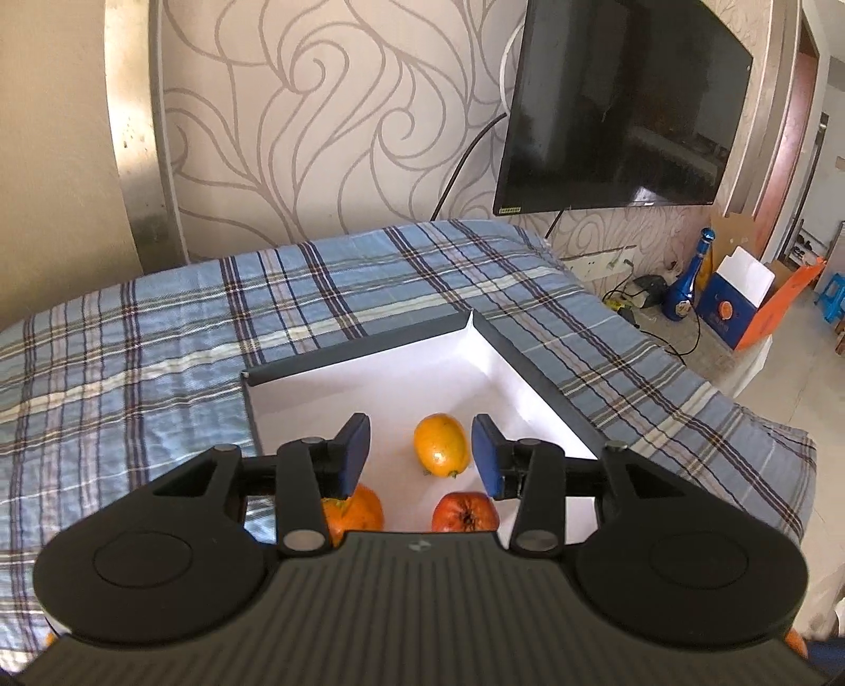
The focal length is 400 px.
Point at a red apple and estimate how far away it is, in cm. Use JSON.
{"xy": [470, 511], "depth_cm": 17.1}
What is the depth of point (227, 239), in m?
0.481
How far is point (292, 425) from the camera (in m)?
0.237
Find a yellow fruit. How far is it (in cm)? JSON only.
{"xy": [441, 446], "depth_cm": 21.1}
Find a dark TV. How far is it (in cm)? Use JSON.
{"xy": [629, 94], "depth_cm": 53.2}
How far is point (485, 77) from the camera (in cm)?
50.3
